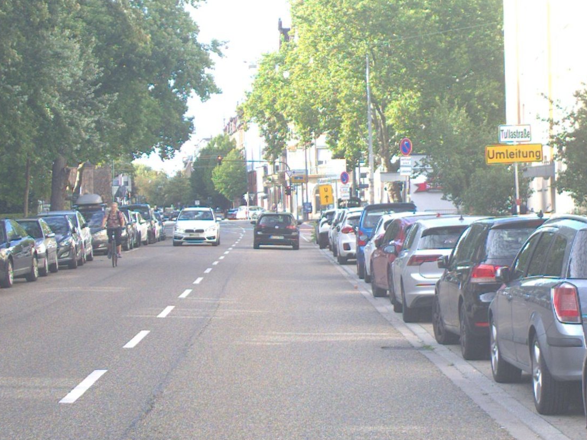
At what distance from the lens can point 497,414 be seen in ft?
46.8

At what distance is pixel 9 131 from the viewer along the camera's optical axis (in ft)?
210

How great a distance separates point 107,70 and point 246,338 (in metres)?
55.2

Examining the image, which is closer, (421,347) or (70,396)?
(70,396)

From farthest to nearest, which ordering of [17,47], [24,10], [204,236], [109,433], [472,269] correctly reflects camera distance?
[204,236] → [17,47] → [24,10] → [472,269] → [109,433]

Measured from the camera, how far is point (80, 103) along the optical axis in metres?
69.8

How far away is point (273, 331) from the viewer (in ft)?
79.8

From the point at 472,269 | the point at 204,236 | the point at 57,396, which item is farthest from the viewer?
the point at 204,236

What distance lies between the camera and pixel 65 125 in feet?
215

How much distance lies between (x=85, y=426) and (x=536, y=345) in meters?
3.71

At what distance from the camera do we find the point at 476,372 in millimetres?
17951

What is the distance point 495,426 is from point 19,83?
169 ft

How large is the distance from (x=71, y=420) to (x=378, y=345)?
8.70 meters

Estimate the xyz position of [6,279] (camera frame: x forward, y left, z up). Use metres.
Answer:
(35.40, 5.53, -1.14)

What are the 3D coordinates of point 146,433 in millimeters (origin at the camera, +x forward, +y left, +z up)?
(12636, 1012, -1460)

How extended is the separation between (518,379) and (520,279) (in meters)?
1.03

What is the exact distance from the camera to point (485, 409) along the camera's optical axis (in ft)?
48.2

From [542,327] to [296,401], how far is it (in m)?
2.75

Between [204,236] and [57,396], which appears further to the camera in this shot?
[204,236]

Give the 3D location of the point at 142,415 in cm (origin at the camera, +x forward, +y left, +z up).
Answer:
(1390, 114, -147)

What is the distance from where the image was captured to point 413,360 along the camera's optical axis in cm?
1960

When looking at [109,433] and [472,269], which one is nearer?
[109,433]

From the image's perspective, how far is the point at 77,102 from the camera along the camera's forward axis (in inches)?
2743
